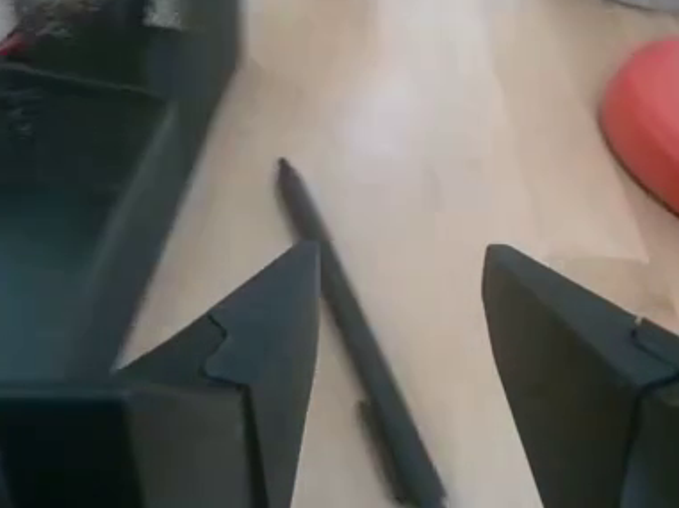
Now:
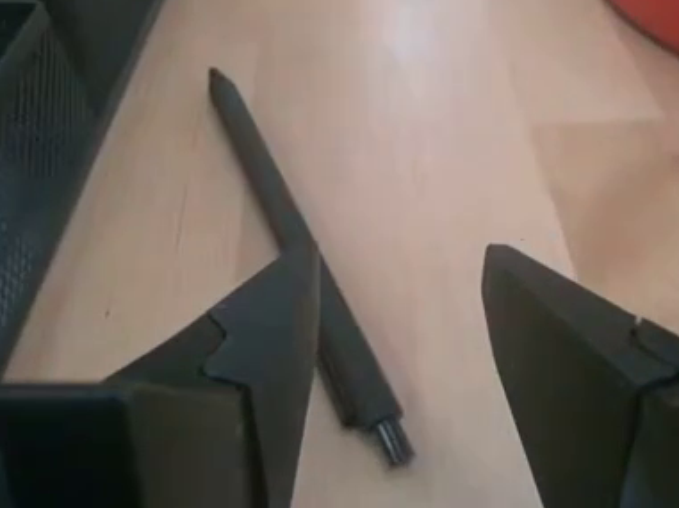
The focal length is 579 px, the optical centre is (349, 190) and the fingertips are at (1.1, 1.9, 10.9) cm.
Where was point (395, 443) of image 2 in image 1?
out of view
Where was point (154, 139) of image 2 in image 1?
[228, 218]
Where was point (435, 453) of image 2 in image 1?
out of view
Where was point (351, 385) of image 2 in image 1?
[404, 467]
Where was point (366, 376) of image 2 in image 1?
[415, 460]
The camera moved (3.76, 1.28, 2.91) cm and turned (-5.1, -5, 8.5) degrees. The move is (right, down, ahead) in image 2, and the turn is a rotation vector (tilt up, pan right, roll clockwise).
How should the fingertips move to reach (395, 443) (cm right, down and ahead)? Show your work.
Same point in image 1: out of view, so can't triangulate
Depth by eye ≈ 11.9 cm
Right of the camera = (x - centre x) · depth / focal length = (395 - 349) · 11.9 / 579 = 0.9 cm
Down from the camera = (y - centre y) · depth / focal length = (443 - 190) · 11.9 / 579 = 5.2 cm
From the fingertips = (right, down, depth) - fingertips = (0.9, 5.2, 11.9) - (1.1, 1.9, 10.9) = (-0.2, 3.3, 1.0) cm
Is that point where the fingertips would close? no
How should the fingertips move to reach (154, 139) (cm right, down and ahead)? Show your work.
Same point in image 1: (228, 218)
Lens distortion: small
Corrected for the turn = (228, 218) rotated by (5.1, 5, -8.5) degrees = (281, 180)
Shift in x = 281 - 154 = 127 px
Pixels from centre = 281 - 349 = -68 px
Depth = (focal length · move right - pixels from centre · move ahead) / shift = (579 · 3.76 - (-68) · 2.91) / 127 = (2177.04 - (-197.88)) / 127 = 2374.92 / 127 = 18.7 cm
Right of the camera = (x - centre x) · depth / focal length = (154 - 349) · 18.7 / 579 = -6.3 cm
Down from the camera = (y - centre y) · depth / focal length = (139 - 190) · 18.7 / 579 = -1.6 cm
From the fingertips = (right, down, depth) - fingertips = (-6.3, -1.6, 18.7) - (1.1, 1.9, 10.9) = (-7.4, -3.5, 7.8) cm
Is that point where the fingertips would close? no
